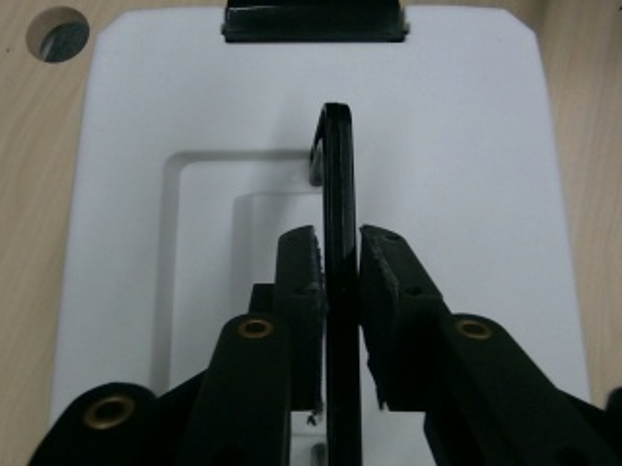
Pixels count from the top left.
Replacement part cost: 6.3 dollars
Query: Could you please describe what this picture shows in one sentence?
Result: A dark two-fingered gripper is positioned around a black bar-shaped handle above a white, panel-like object on a light wood-look surface.
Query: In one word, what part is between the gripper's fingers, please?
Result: Handle
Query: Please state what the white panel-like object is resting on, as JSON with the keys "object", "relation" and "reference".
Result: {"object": "white panel-like object", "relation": "on", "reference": "light wood-look surface"}
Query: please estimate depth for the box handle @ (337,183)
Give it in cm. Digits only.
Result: 10.2
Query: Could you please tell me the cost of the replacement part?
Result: The replacement part costs 6.3 dollars.
